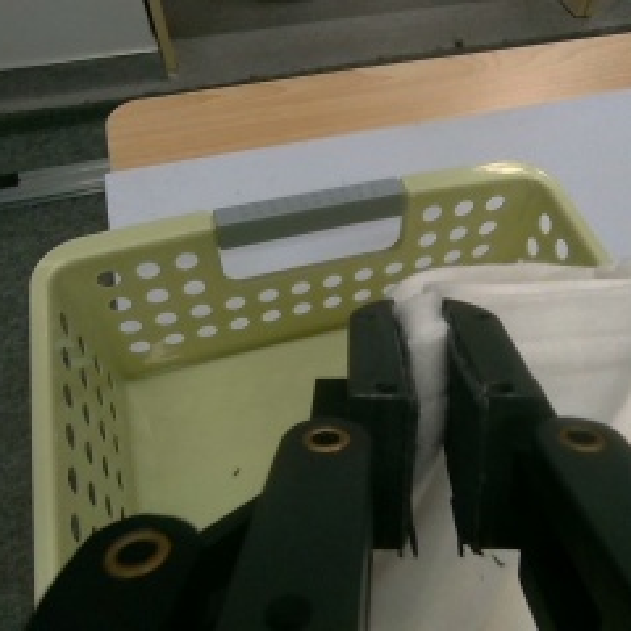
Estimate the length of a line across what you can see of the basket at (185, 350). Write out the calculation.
Actual span: about 21.4 cm
Opposite edges: (33, 429), (563, 198)
Span in the image = sqrt((563 - 33)^2 + (429 - 198)^2) = 578 px
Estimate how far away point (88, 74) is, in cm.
126.6
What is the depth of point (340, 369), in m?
0.278
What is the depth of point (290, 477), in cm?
6.6
